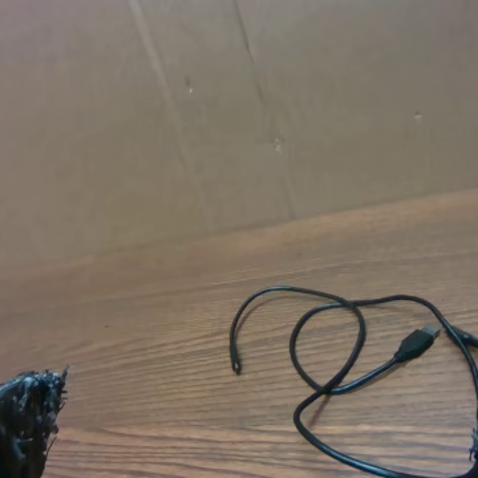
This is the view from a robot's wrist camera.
**Question:** 100 millimeters forward along the gripper axis — would that still leave it short of the small connector at (x=417, y=340)? Yes or no?
**Answer:** Yes.

**Question:** The small connector at (x=417, y=340), left of the hand or right of it?
**Answer:** Right.

